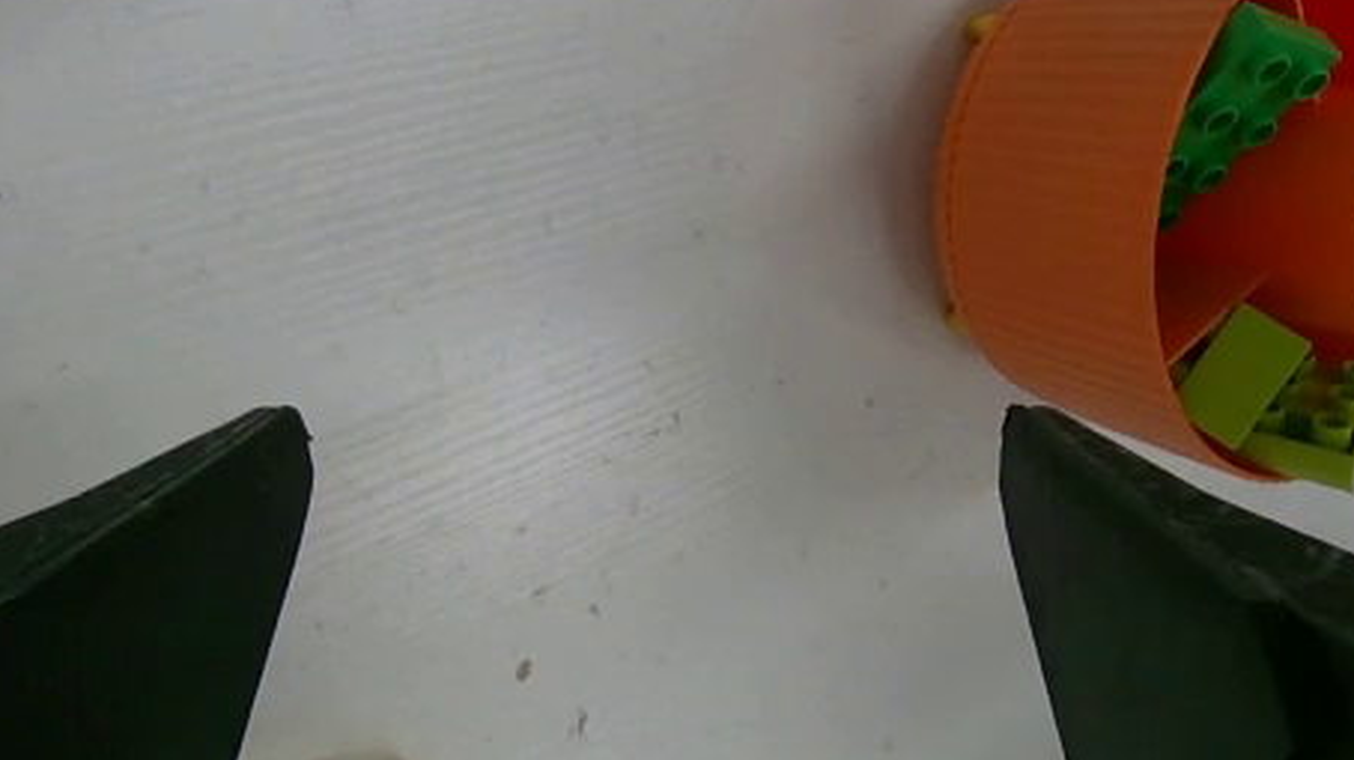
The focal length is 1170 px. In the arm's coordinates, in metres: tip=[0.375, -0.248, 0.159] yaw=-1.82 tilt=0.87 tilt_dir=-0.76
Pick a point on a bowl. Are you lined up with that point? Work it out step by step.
Bowl: at (1087, 201)
Going straight down, the gripper lands at: (358, 289)
Offset right in the image ≈ 0.156 m
Offset up in the image ≈ 0.018 m
Image right, in the arm's axes = (cos(yaw), sin(yaw)) = (cos(-1.82), sin(-1.82)) = (-0.247, -0.969)
Image up, in the arm's axes = (-sin(yaw), cos(yaw)) = (0.969, -0.247)
Move = offset right × image right + offset up × image up = 0.156 × (-0.247, -0.969) + 0.018 × (0.969, -0.247) = (-0.021, -0.156) m
New position = tip + move = (0.375, -0.248) + (-0.021, -0.156) = (0.354, -0.404) m
Distance to move = √((-0.021)² + (-0.156)²) = 0.157 m
Lined up (within 0.02 m)? 0.157 ≥ 0.02, so no
